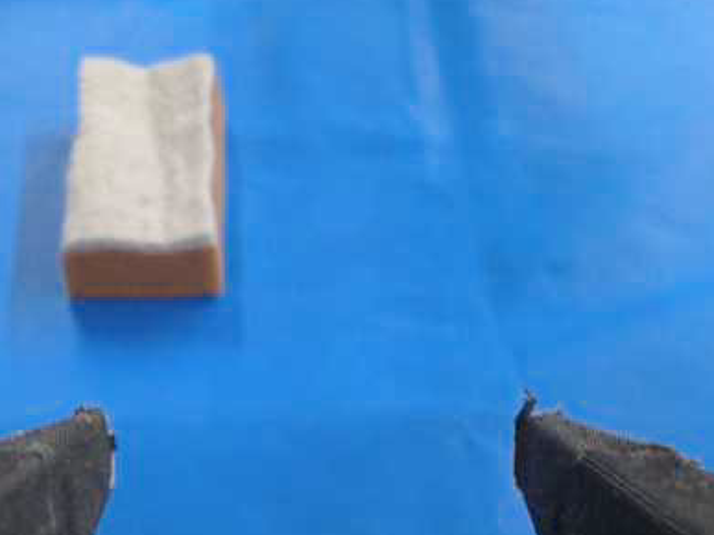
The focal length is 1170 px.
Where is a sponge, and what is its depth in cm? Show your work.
Pixel: (146, 189)
Edge pixels: (67, 175), (224, 175)
Apparent size = 224 − 67 = 157 px
Actual size ≈ 5.8 cm
Depth = focal length × actual size / apparent size = 1170 × 5.8 / 157 = 43.2 cm
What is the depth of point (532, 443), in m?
0.158
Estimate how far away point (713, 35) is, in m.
0.548
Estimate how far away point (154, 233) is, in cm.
41.1
